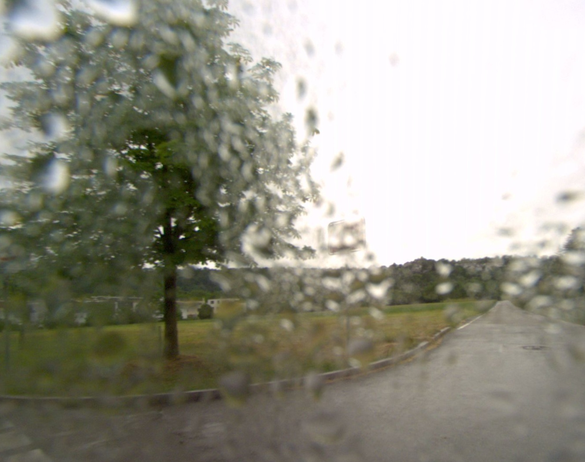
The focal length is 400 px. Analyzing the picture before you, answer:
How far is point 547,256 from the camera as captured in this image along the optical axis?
7081 cm

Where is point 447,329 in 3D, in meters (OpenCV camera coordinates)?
(5.17, 3.22, 12.49)

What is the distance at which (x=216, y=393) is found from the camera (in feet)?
21.4

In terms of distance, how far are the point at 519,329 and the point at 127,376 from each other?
11.1 meters

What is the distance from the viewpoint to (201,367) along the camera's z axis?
28.0 feet

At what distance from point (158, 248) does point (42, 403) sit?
12.5ft

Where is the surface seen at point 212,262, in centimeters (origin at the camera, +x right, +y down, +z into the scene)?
(-189, 78, 982)

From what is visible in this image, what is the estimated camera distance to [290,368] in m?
8.55

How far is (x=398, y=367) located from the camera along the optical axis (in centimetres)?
692

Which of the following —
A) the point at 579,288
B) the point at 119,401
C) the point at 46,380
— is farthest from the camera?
the point at 579,288

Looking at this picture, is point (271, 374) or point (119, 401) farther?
point (271, 374)

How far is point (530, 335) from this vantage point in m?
10.1

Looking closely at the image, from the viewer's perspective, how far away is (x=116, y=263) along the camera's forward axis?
28.3 feet

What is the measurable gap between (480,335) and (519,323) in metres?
4.64

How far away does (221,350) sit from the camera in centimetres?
1129

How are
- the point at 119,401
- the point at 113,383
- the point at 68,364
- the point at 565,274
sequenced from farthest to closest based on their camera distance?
1. the point at 565,274
2. the point at 68,364
3. the point at 113,383
4. the point at 119,401

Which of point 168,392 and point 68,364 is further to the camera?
point 68,364

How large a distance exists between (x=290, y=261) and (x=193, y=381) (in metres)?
2.98

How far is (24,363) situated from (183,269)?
686 cm

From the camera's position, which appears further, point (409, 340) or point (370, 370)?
point (409, 340)

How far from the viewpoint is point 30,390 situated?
24.8 ft

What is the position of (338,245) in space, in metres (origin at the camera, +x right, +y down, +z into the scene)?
(0.95, 0.31, 8.06)

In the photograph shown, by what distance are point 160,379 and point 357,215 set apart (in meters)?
5.01
